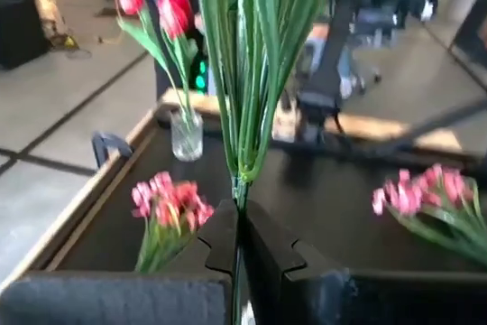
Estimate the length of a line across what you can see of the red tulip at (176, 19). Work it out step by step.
Actual size ≈ 4.0 cm
Opposite edges: (160, 19), (190, 19)
Apparent size = 190 - 160 = 30 px
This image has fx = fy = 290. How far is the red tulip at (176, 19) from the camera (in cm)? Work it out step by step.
Depth = focal length × actual size / apparent size = 290 × 4.0 / 30 = 38.7 cm
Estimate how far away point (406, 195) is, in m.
0.529
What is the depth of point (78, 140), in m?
2.137
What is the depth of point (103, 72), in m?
3.065
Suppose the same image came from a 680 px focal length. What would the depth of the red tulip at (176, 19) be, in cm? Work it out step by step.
Depth = focal length × actual size / apparent size = 680 × 4.0 / 30 = 90.7 cm
